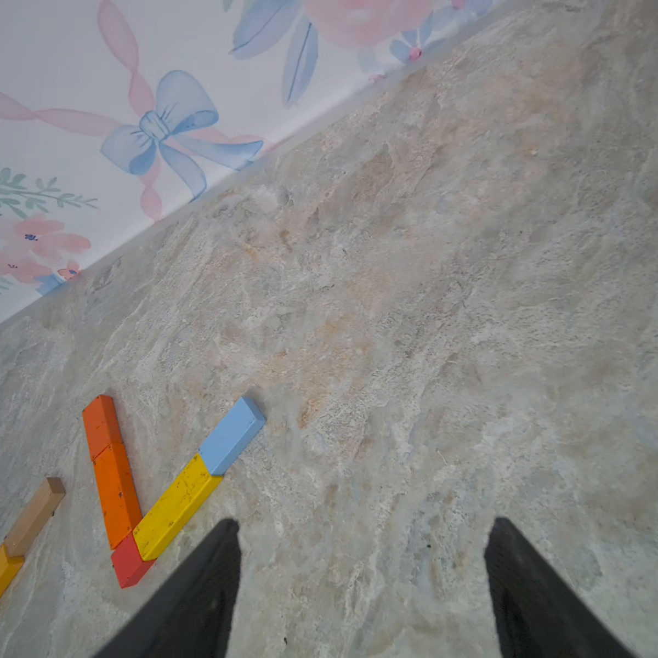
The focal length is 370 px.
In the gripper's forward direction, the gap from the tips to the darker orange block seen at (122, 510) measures 17.1 centimetres.
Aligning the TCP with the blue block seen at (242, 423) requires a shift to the left.
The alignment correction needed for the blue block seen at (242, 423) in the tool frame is 11.1 centimetres to the left and 12.5 centimetres down.
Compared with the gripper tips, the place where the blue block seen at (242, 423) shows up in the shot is higher.
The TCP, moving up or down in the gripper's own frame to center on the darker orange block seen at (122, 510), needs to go 20.6 centimetres down.
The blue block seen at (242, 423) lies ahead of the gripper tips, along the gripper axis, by 19.0 centimetres.
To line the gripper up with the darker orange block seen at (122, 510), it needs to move 22.9 centimetres to the left.
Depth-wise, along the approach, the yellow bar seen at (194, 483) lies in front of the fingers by 16.7 centimetres.
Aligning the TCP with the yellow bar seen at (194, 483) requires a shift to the left.
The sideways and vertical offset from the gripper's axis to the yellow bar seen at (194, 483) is 15.1 centimetres to the left and 16.8 centimetres down.
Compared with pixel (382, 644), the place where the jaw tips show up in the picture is higher.
